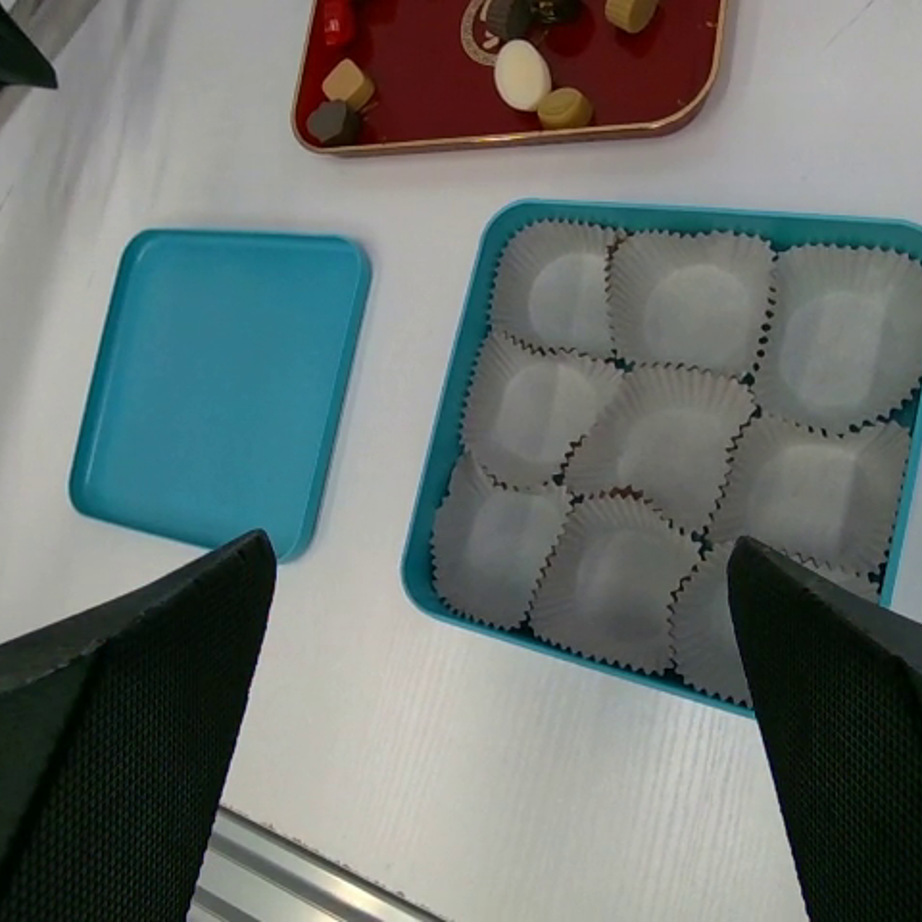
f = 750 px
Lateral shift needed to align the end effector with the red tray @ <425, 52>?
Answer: Left 1.9 inches.
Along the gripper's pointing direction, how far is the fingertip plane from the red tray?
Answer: 14.4 inches.
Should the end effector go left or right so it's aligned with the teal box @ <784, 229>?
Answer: Right.
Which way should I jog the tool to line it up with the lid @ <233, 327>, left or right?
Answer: Left.
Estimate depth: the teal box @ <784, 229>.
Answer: 11.6 inches.
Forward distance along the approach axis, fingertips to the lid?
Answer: 10.4 inches.
